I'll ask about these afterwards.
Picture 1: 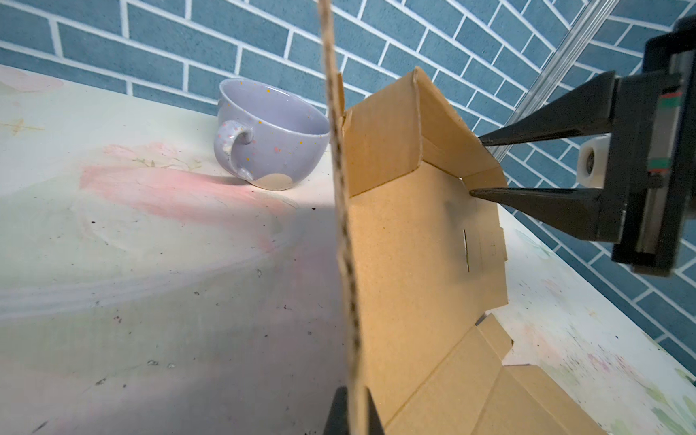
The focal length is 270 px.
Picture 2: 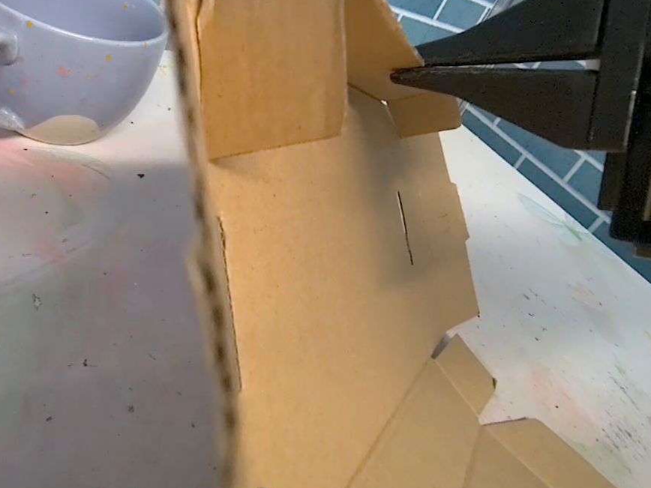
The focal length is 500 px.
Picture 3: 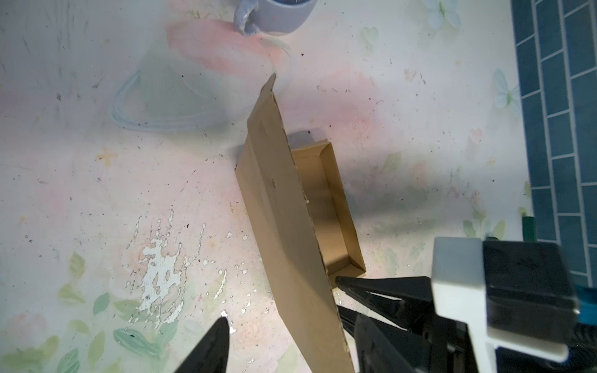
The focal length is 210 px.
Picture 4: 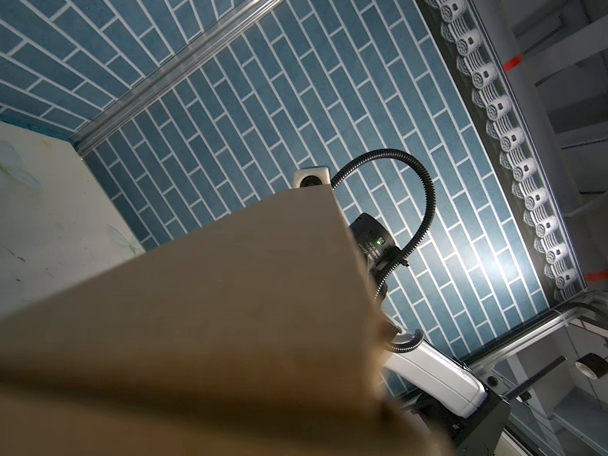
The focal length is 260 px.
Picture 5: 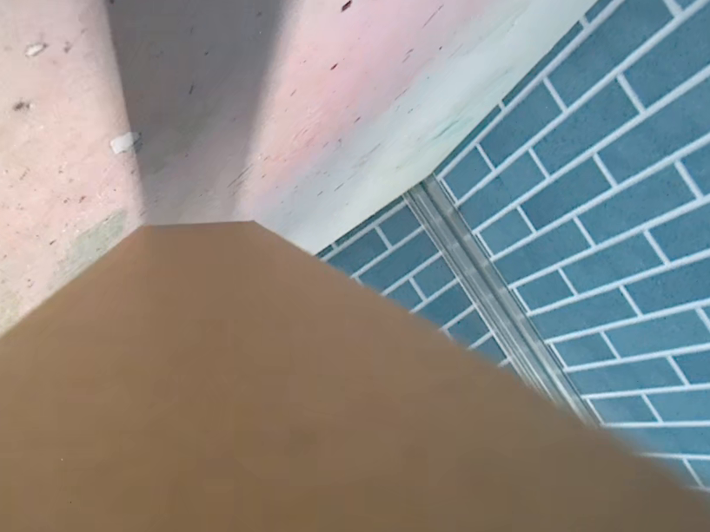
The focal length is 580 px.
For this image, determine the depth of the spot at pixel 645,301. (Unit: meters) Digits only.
0.714
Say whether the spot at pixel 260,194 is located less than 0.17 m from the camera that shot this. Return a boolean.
false
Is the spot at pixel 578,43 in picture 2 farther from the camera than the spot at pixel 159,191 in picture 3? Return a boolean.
false
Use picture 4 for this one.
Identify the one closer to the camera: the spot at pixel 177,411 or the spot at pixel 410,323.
spot at pixel 177,411
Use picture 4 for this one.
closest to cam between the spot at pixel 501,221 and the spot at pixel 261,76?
spot at pixel 261,76
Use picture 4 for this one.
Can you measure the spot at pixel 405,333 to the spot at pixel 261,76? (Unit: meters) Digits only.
0.610
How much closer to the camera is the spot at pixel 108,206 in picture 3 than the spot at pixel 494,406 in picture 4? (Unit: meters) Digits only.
0.104
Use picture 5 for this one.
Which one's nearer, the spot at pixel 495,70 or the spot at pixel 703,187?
spot at pixel 495,70
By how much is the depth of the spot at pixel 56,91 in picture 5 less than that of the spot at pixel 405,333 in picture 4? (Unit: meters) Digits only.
0.230
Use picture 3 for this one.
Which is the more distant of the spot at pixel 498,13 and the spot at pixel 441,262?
spot at pixel 498,13
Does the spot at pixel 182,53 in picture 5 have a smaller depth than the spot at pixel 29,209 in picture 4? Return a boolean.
true
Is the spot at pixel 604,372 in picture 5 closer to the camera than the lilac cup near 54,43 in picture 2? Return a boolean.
false
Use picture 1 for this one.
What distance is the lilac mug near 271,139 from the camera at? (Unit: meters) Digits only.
0.261
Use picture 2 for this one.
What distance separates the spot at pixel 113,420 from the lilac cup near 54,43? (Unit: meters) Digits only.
0.170
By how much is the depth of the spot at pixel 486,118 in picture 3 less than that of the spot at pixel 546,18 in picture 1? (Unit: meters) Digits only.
0.118
